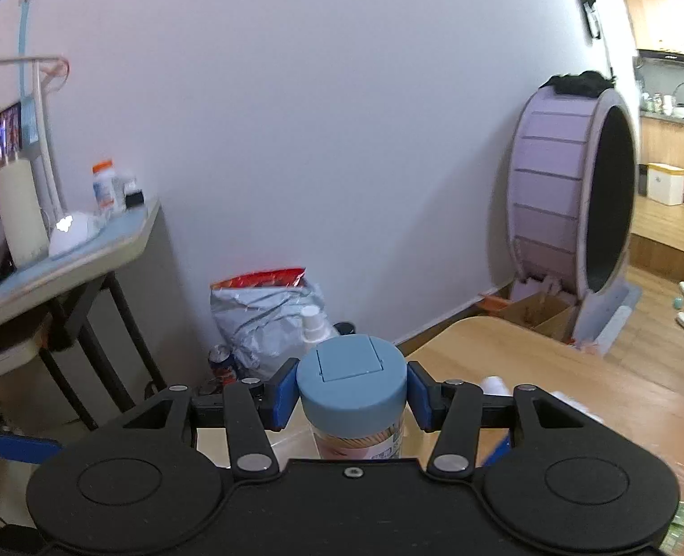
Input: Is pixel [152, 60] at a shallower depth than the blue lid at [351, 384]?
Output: No
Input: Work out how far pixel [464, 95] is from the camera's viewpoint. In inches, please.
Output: About 35.7 in
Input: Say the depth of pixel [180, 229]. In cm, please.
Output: About 66.5 cm
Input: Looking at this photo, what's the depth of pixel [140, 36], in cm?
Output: About 47.1 cm
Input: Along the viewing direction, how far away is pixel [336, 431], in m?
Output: About 0.115 m
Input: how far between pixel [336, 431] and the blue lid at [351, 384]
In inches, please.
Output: About 0.8 in
